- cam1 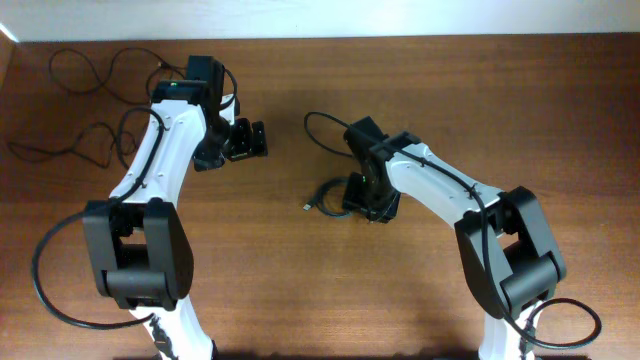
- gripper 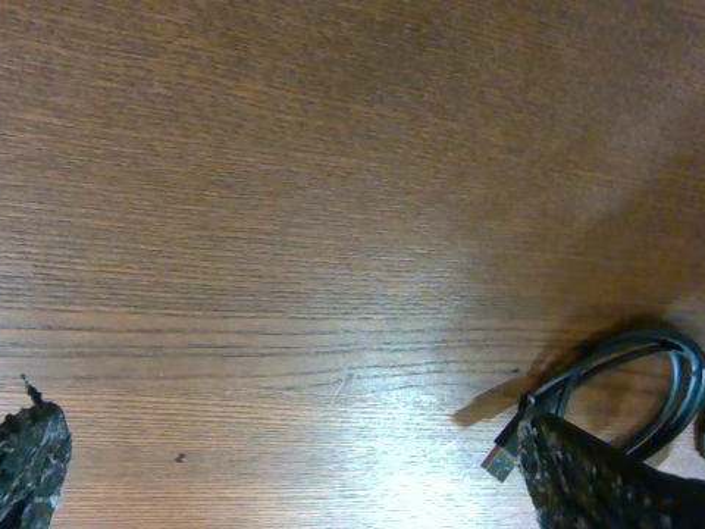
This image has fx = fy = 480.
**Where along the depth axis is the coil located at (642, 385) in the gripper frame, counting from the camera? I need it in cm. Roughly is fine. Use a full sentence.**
Along the camera's viewing axis, the coil located at (642, 385) in the gripper frame is 26 cm out.

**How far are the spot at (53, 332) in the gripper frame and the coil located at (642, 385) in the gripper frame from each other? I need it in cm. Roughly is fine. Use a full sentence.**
The Euclidean distance from the spot at (53, 332) in the gripper frame to the coil located at (642, 385) in the gripper frame measures 28 cm.

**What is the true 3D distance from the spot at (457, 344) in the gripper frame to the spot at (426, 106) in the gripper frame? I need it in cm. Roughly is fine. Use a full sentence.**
Taking depth into account, the spot at (457, 344) in the gripper frame and the spot at (426, 106) in the gripper frame are 10 cm apart.

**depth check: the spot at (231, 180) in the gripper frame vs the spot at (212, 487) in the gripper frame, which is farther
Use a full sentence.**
Given the spot at (231, 180) in the gripper frame and the spot at (212, 487) in the gripper frame, the farther one from the lens is the spot at (212, 487) in the gripper frame.

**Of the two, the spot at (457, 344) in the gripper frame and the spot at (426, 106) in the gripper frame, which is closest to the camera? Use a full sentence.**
The spot at (457, 344) in the gripper frame and the spot at (426, 106) in the gripper frame differ in depth, and the closer of them is the spot at (426, 106) in the gripper frame.

